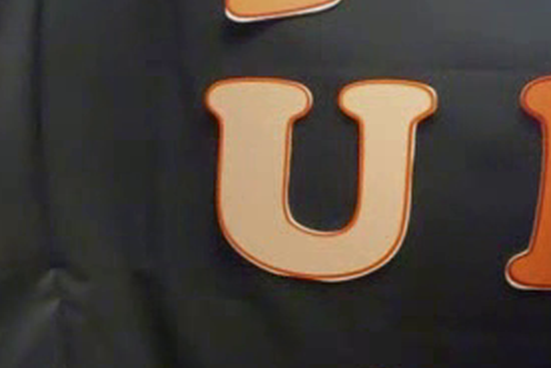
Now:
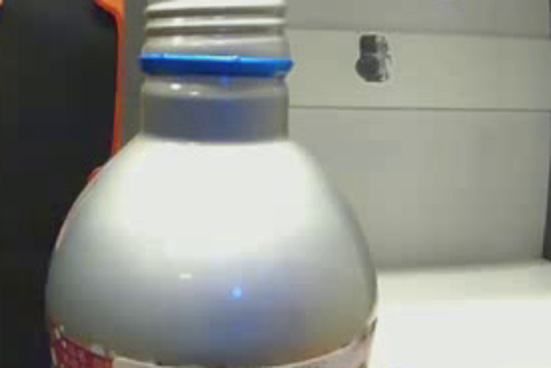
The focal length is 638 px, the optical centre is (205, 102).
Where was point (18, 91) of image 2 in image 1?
[450, 188]
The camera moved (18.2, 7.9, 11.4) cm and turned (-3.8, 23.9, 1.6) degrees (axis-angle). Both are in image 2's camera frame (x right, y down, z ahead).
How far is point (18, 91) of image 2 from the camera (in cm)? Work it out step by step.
Match in image 1: (450, 188)
Lens distortion: too large to triangulate
Estimated depth ≈ 68.3 cm
